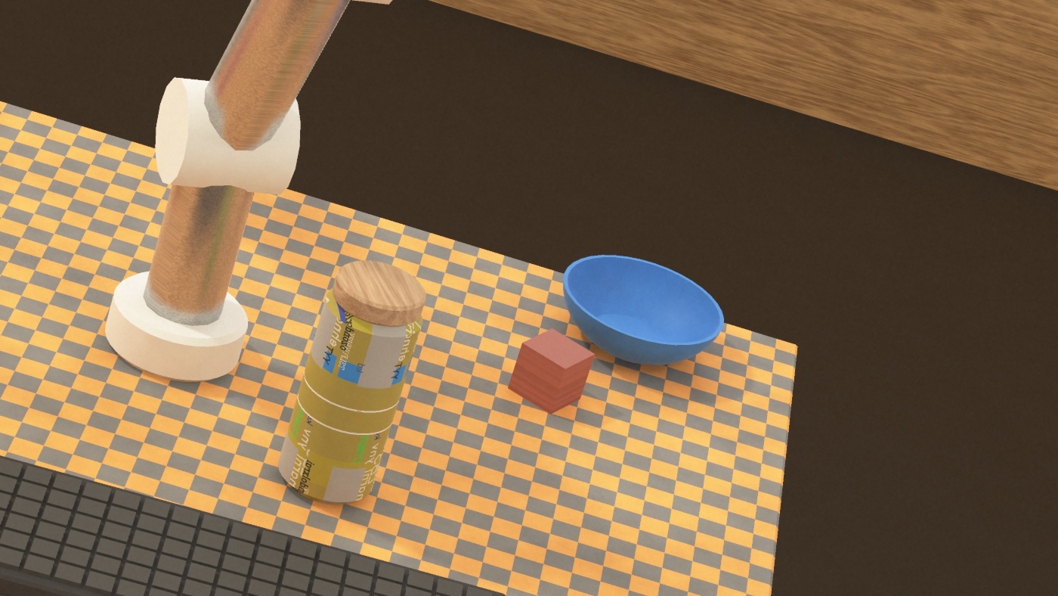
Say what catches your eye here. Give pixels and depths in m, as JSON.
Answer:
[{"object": "bowl", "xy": [640, 309], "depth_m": 2.691}]

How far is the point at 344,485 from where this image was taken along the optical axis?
2348mm

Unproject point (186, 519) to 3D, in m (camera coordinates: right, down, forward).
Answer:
(-0.213, 0.138, 2.268)

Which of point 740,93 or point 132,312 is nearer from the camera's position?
point 132,312

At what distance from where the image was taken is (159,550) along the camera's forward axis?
223.5 cm

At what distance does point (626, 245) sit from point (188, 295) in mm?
2410

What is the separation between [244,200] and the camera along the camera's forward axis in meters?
2.402

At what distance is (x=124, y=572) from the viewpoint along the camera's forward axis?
2.199 m

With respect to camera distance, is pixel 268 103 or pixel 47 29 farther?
pixel 47 29

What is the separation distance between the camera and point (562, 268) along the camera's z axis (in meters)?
4.703

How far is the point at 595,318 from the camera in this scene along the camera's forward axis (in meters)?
2.598

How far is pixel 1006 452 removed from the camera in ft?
15.105

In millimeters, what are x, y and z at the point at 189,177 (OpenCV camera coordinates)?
(-221, -78, 2369)

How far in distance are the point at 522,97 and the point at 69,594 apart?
2.987m

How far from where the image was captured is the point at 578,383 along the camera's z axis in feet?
8.376

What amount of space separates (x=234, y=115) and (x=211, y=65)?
8.553 feet

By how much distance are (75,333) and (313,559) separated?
11.39 inches
